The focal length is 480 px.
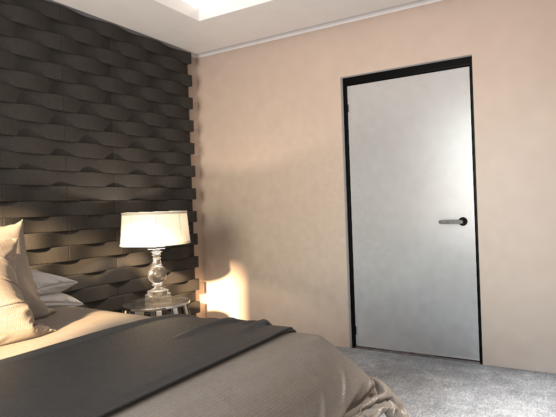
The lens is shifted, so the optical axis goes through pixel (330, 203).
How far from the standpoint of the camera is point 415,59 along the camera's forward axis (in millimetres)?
3410

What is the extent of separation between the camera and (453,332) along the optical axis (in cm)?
337

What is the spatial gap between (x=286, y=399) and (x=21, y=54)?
272 cm

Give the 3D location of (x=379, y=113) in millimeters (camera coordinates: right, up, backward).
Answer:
(369, 683, -3605)

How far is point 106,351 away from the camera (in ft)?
5.39

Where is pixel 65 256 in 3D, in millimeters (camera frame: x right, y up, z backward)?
(-1738, -346, -3131)

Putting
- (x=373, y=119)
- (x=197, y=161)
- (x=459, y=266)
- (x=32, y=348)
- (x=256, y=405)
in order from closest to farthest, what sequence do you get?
(x=256, y=405), (x=32, y=348), (x=459, y=266), (x=373, y=119), (x=197, y=161)

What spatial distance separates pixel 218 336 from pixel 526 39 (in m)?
2.61

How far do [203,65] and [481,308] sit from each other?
314cm

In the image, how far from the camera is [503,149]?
123 inches

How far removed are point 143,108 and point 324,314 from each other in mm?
2157

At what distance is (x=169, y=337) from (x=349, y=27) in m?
2.73

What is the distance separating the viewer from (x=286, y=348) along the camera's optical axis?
1.82 meters

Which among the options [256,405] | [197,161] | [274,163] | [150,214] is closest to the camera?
[256,405]

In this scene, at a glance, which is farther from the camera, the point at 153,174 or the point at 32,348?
the point at 153,174

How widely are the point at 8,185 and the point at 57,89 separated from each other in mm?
734

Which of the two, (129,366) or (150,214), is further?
(150,214)

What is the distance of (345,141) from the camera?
373 cm

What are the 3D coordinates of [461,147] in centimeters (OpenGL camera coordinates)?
(91, 39, -332)

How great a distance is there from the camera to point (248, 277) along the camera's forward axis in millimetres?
4156

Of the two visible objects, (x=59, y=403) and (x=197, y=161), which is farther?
(x=197, y=161)

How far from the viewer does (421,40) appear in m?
3.38

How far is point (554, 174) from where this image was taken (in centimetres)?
299
